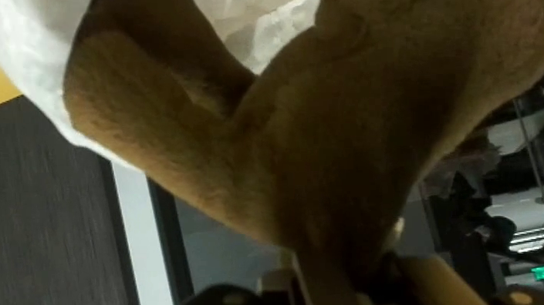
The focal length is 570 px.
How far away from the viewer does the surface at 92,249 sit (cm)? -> About 142.8 cm.
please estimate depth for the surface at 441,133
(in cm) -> About 11.9 cm.
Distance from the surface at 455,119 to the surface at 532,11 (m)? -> About 0.024 m.
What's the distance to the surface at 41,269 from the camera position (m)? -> About 1.478 m.
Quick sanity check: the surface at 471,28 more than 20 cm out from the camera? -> Nope.
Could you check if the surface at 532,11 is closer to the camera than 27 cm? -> Yep.
